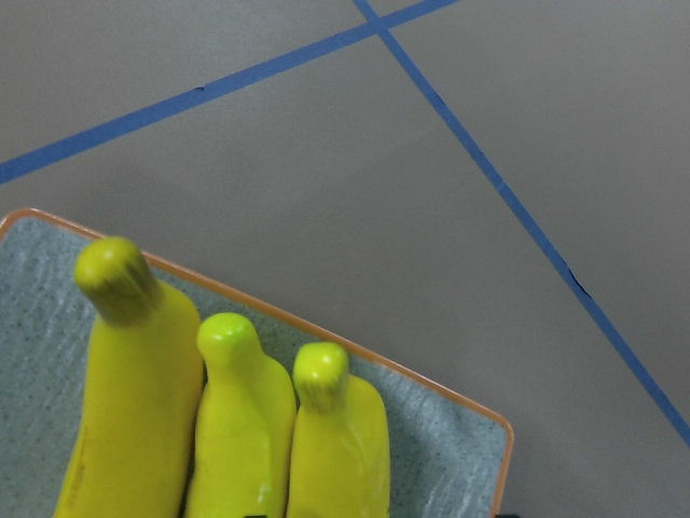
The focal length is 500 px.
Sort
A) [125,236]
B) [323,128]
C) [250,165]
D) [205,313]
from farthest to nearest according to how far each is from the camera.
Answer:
[323,128] > [250,165] > [125,236] > [205,313]

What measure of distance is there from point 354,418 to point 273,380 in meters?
0.028

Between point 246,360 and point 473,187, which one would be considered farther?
point 473,187

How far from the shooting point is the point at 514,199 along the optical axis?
1.076ft

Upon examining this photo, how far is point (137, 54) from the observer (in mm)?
276

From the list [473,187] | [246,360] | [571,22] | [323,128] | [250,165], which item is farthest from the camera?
[571,22]

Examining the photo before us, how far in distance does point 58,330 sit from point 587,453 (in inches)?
10.98

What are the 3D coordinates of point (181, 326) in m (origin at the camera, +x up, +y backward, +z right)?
(-0.020, -0.156, -0.051)

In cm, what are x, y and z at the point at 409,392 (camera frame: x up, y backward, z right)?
(-6.3, -23.9, 3.1)

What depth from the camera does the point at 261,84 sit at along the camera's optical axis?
29.5 centimetres

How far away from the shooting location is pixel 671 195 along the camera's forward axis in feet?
1.236

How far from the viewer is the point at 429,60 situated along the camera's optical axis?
1.125 ft

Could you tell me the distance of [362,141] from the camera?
0.999 feet

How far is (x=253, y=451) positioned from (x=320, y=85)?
0.743 ft

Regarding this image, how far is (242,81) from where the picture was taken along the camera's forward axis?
29.1 cm

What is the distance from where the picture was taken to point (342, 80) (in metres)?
0.314

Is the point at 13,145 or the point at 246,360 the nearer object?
the point at 246,360

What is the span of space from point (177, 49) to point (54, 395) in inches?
7.73

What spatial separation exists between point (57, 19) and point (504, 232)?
0.283 m

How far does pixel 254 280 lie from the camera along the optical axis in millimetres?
257

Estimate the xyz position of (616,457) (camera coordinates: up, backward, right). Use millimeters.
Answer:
(-114, -290, 158)

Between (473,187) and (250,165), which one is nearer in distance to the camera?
(250,165)

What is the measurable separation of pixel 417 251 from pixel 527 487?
14.0 cm
